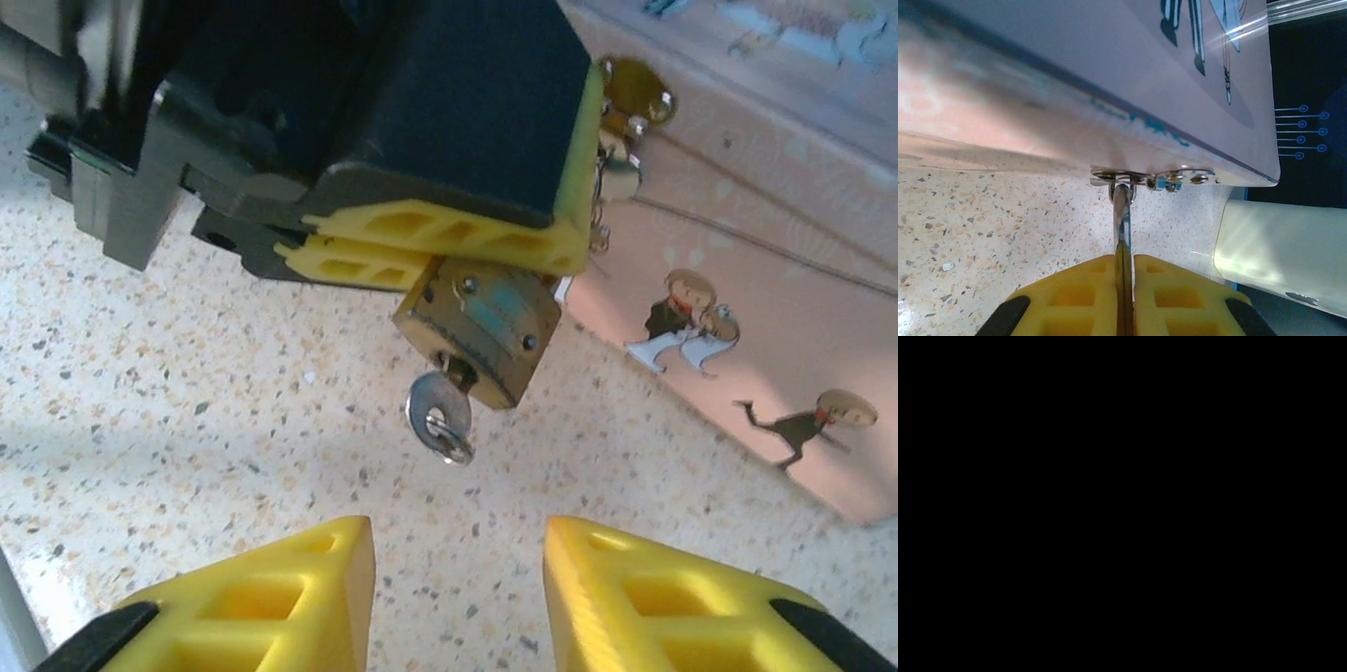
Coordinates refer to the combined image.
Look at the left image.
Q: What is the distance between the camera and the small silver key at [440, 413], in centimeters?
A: 10.0
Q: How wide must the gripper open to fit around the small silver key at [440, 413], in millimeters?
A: 17
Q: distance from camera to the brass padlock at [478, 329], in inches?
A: 4.1
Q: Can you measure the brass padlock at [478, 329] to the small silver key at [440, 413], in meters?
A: 0.017
